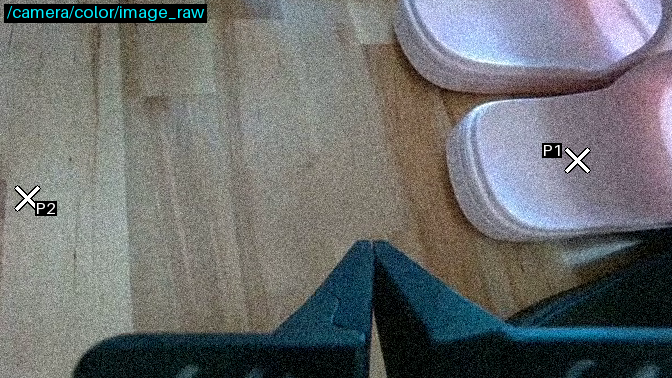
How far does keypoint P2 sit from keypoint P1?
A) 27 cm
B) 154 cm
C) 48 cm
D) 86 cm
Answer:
A
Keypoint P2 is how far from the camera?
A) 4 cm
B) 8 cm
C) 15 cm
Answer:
C
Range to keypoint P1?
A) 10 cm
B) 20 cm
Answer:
B
